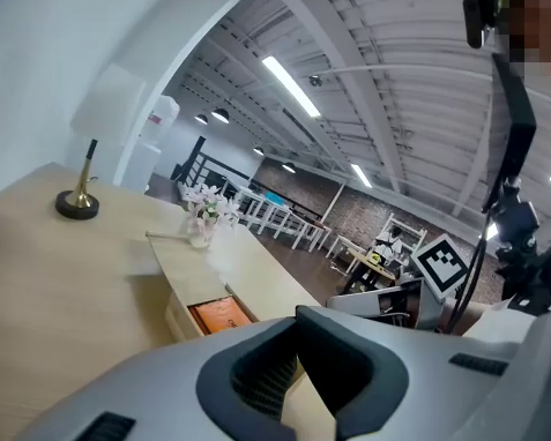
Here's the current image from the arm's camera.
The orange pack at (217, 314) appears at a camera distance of 26cm.
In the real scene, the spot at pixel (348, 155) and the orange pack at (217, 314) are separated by 465cm, point to point.
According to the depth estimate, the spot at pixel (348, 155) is 407cm from the camera.
